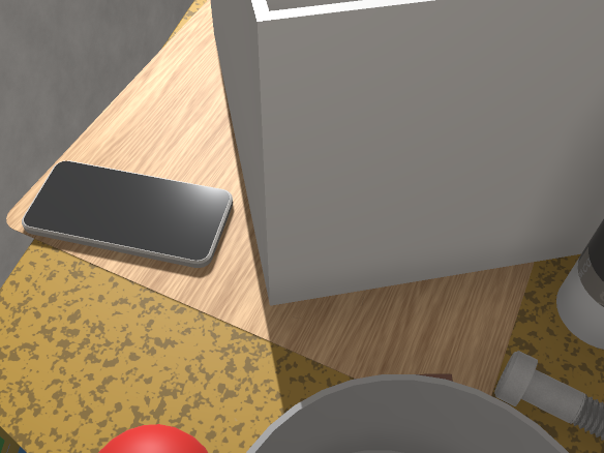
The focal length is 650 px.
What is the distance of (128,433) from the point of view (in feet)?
1.066

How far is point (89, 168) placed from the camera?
496 millimetres

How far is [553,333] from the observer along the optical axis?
42.6 centimetres

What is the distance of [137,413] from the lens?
38.7cm

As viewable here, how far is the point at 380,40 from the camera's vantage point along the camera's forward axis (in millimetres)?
280

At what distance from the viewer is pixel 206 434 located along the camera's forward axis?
380 mm

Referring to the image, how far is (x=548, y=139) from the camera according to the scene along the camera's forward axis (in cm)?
35.6

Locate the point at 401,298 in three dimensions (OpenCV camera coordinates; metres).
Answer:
(0.067, 0.049, 0.440)

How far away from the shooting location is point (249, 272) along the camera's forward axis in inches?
17.73

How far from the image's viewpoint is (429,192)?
372 mm

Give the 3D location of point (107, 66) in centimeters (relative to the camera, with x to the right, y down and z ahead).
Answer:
(-36.2, -29.6, 120.6)

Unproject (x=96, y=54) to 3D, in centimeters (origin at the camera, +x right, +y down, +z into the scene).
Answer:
(-36.6, -30.7, 116.1)
